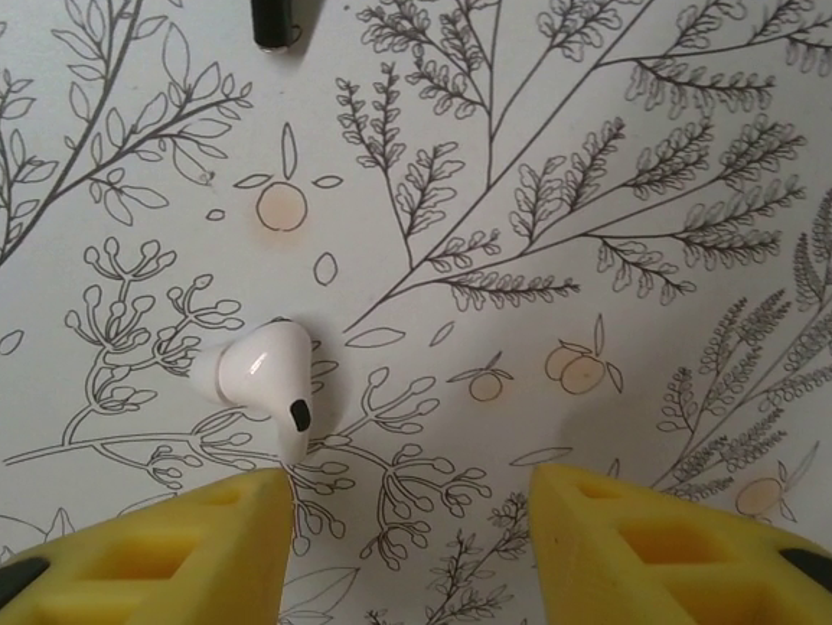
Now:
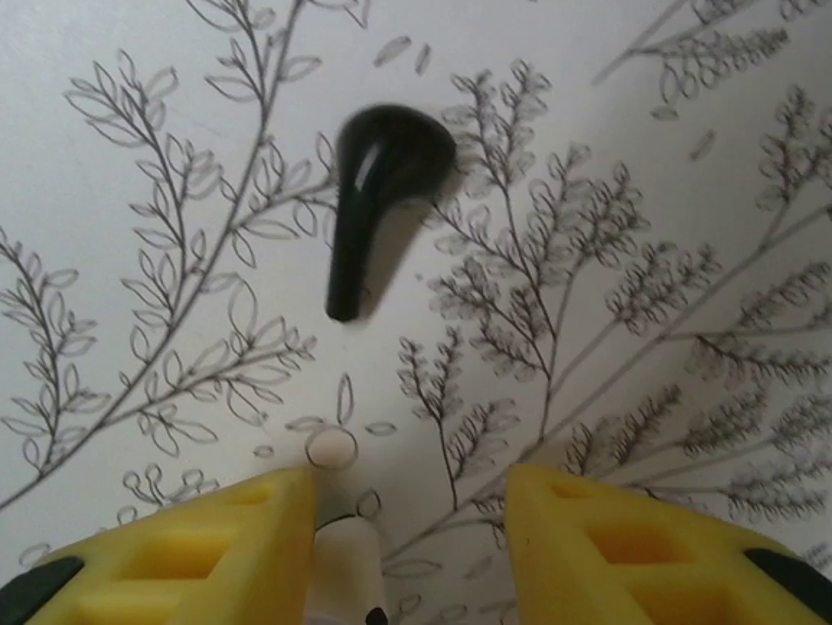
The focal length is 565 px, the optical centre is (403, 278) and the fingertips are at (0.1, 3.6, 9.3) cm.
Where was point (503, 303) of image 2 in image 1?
[435, 33]
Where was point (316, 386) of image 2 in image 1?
[258, 138]
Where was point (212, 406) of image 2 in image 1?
[159, 165]
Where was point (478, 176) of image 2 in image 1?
out of view
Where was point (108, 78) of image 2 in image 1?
out of view
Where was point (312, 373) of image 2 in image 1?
[252, 122]
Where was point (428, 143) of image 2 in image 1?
out of view
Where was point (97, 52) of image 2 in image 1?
out of view
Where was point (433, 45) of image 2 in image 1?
out of view
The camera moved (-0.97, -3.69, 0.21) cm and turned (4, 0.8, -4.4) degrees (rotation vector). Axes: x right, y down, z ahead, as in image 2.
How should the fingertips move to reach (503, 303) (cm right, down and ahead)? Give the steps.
Match in image 1: (435, 33)
Lens distortion: small
Corrected for the turn = (435, 33) rotated by (-4, -0.8, 4.4) degrees = (443, 81)
Shift in y = 81 - 303 = -222 px
Pixels from centre = 81 - 278 = -197 px
Depth = (focal length × move down - pixels from centre × move ahead) / shift = (565 × (-3.69) - (-197) × 0.21) / (-222) = (-2084.85 - (-41.37)) / (-222) = -2043.48 / (-222) = 9.2 cm
Right of the camera = (x - centre x) × depth / focal length = (503 - 403) × 9.2 / 565 = 1.6 cm
Down from the camera = (y - centre y) × depth / focal length = (303 - 278) × 9.2 / 565 = 0.4 cm
From the fingertips = (right, down, depth) - fingertips = (1.6, 0.4, 9.2) - (0.1, 3.6, 9.3) = (1.5, -3.2, -0.1) cm
Would the fingertips close on that exact spot? no
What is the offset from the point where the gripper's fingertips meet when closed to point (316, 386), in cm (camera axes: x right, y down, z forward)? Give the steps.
Match in image 1: (258, 138)
Lens distortion: small
Corrected for the turn = (258, 138) rotated by (-4, -0.8, 4.4) degrees = (261, 168)
Shift in y = 168 - 386 = -218 px
Pixels from centre = 168 - 278 = -110 px
Depth = (focal length × move down - pixels from centre × move ahead) / shift = (565 × (-3.69) - (-110) × 0.21) / (-218) = (-2084.85 - (-23.1)) / (-218) = -2061.75 / (-218) = 9.5 cm
Right of the camera = (x - centre x) × depth / focal length = (316 - 403) × 9.5 / 565 = -1.5 cm
Down from the camera = (y - centre y) × depth / focal length = (386 - 278) × 9.5 / 565 = 1.8 cm
From the fingertips = (right, down, depth) - fingertips = (-1.5, 1.8, 9.5) - (0.1, 3.6, 9.3) = (-1.6, -1.8, 0.2) cm
Would the fingertips close on that exact spot? maybe
